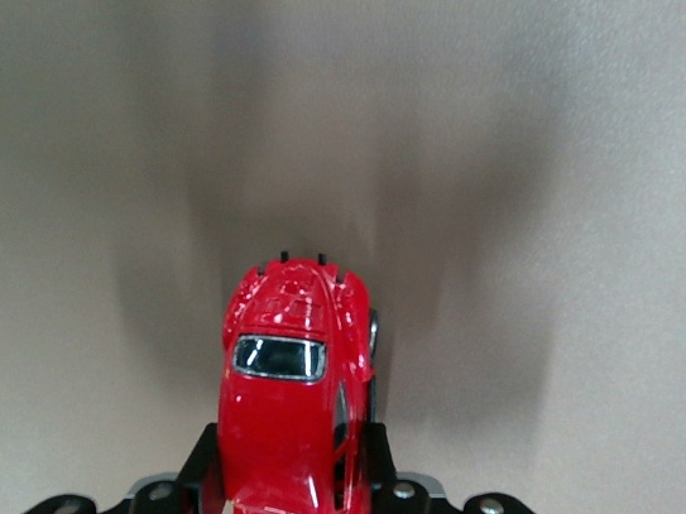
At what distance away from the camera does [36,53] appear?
15.8 centimetres

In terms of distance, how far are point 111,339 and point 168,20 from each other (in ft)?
0.38

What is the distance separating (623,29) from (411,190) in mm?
64

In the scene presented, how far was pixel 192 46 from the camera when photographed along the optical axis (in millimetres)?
145

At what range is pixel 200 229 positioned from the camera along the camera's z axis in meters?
0.16

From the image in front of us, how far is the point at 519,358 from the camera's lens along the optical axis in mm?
151

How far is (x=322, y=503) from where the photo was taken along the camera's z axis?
133mm

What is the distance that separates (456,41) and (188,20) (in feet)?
0.26

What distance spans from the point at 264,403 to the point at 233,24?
4.24 inches

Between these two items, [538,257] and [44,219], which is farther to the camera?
[44,219]

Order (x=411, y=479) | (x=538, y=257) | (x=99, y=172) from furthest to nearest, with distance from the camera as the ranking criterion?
(x=99, y=172)
(x=538, y=257)
(x=411, y=479)

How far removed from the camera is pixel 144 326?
17.9cm

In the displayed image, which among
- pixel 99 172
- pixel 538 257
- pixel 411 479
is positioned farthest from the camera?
pixel 99 172

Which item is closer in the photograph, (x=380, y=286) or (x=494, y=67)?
(x=494, y=67)

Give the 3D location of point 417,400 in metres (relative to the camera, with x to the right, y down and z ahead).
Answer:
(0.025, 0.048, 0.163)

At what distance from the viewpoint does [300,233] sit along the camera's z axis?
0.15 m

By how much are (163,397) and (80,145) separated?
3.86 inches

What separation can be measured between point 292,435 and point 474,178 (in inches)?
3.43

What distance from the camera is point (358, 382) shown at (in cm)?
14.1

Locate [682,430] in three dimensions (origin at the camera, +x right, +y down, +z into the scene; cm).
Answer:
(10.0, 5.1, 14.6)

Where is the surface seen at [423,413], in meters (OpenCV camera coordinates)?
(0.027, 0.052, 0.164)

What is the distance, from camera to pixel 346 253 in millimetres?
153

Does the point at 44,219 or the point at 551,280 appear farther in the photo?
the point at 44,219
